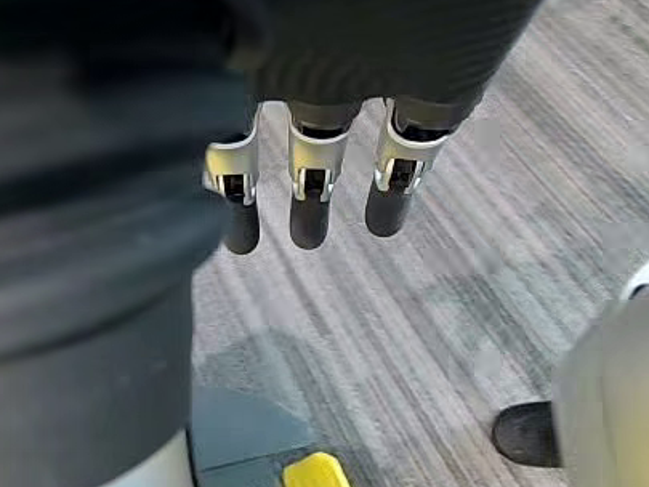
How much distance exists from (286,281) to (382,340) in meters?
0.154

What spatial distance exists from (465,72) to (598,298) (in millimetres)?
562

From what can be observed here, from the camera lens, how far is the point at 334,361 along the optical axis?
61.9cm

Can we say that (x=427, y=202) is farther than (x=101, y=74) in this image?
Yes

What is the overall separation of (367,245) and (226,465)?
0.340 meters

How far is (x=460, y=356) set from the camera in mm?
580

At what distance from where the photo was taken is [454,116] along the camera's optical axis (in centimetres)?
11.5

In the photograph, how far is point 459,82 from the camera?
8.8 cm

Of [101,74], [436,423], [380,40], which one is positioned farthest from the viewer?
[436,423]

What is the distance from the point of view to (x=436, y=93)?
0.090 meters

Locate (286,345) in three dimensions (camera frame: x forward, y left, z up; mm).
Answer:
(644, 52, -137)

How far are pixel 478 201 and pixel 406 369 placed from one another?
22.8 cm

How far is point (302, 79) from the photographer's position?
0.076m

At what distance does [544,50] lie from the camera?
678 mm

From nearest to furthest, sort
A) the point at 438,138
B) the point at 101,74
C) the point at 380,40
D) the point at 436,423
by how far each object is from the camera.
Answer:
1. the point at 101,74
2. the point at 380,40
3. the point at 438,138
4. the point at 436,423

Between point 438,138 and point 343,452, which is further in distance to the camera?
point 343,452

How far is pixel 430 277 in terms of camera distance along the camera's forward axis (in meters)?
0.615

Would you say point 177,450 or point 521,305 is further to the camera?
point 521,305

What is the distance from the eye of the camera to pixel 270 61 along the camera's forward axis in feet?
0.231

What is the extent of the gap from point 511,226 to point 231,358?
40.2 cm

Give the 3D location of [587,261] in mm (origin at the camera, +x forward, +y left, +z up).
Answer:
(580, -296, -22)

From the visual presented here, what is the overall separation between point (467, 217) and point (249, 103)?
0.588 metres

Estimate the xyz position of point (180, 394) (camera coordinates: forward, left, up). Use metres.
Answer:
(0.061, 0.019, -0.020)
